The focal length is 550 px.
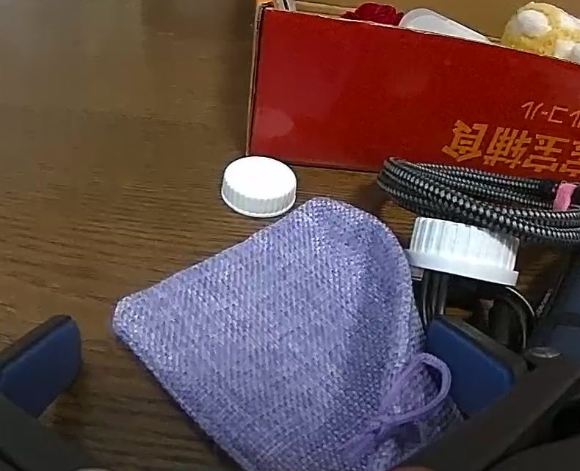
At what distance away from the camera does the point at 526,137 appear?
23.6 centimetres

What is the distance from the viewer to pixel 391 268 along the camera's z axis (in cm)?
16.4

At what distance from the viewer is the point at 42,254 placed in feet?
0.61

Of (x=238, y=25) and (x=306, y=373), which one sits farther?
(x=238, y=25)

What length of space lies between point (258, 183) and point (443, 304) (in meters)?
0.09

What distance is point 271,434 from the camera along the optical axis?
0.14m

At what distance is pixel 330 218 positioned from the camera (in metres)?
0.18

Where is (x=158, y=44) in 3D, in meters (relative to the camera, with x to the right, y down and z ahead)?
(-0.086, -0.125, 0.337)

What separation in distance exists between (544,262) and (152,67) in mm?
242

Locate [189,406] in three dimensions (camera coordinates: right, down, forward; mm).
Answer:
(-27, 47, 144)

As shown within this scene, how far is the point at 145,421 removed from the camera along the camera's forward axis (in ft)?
0.47

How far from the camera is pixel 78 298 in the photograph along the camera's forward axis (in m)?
0.17

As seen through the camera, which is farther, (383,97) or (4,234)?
(383,97)

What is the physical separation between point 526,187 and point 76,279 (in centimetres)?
18.1

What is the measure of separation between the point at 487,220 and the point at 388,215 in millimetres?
64

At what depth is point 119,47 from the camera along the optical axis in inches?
12.98

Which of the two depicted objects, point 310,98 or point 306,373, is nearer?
point 306,373
